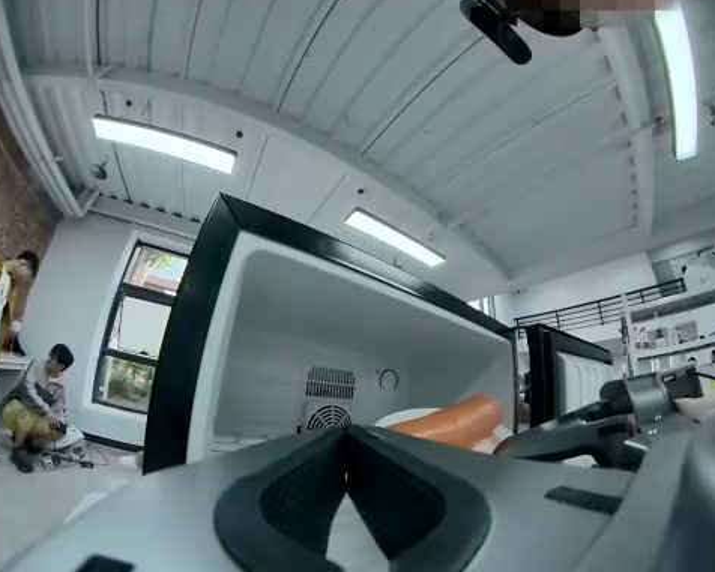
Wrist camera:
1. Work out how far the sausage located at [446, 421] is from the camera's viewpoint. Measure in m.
0.167
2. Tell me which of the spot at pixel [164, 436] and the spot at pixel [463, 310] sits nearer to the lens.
spot at pixel [164, 436]
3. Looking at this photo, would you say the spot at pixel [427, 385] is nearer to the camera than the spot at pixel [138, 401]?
yep
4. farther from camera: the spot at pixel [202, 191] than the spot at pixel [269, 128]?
yep
